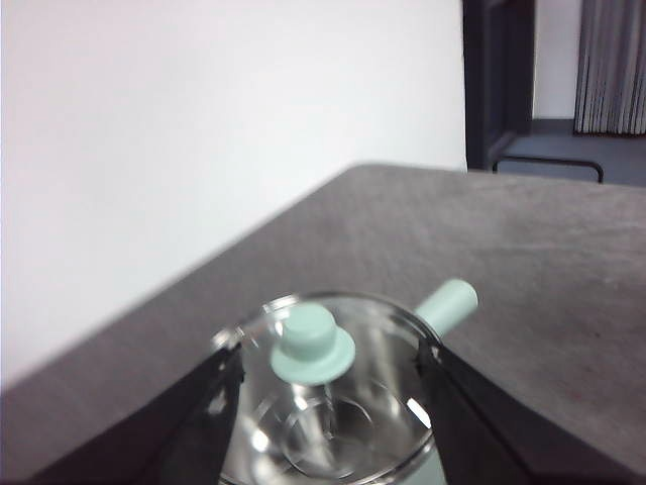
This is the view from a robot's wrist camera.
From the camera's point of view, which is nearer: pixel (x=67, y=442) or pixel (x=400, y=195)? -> pixel (x=67, y=442)
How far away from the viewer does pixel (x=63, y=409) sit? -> ~479 mm
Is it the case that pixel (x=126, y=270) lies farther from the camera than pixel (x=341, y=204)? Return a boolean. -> false
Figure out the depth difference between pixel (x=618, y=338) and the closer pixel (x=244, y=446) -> ~164 mm
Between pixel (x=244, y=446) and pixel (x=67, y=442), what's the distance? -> ~255 mm
